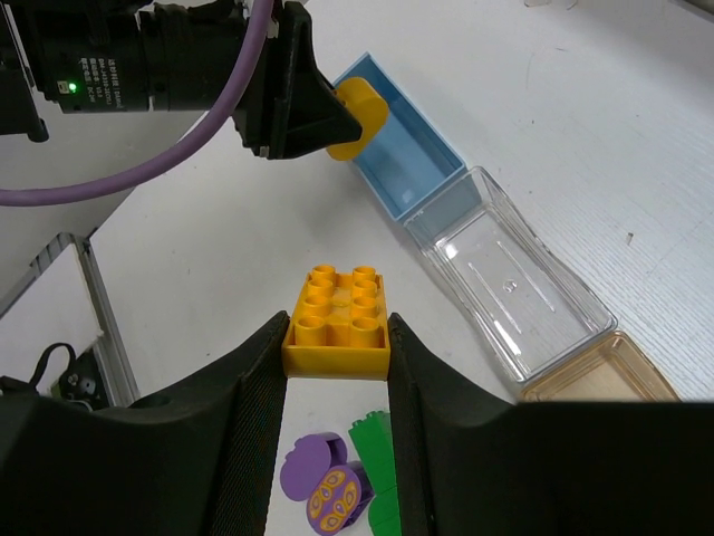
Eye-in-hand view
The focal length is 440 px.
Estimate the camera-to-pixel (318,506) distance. around 0.380 metres
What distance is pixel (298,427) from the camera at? around 0.442 metres
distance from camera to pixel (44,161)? around 0.623 metres
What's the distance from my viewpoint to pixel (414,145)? around 0.456 metres
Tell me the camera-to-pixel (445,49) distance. around 0.472 metres
